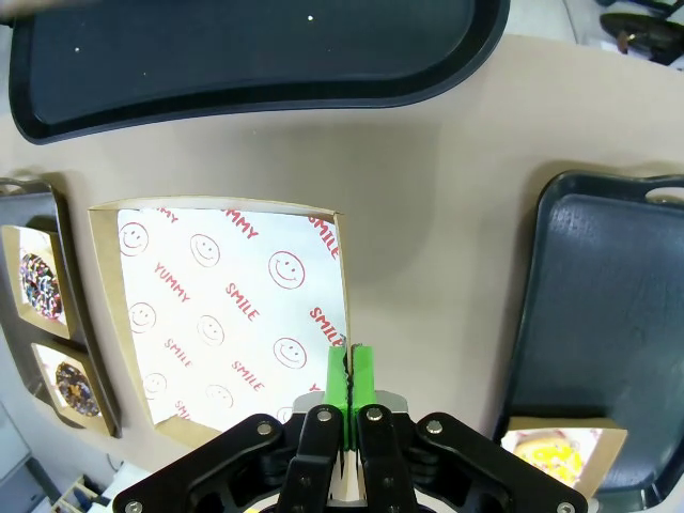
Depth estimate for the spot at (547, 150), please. 25.6 cm
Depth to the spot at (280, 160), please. 30.5 cm
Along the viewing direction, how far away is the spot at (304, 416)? 10.4 cm
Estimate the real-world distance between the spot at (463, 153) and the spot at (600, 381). 24.9 cm
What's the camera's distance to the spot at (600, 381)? 30.3 cm
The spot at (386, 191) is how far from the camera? 29.4 cm
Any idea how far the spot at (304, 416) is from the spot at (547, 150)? 25.8 cm
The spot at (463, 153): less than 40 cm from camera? yes
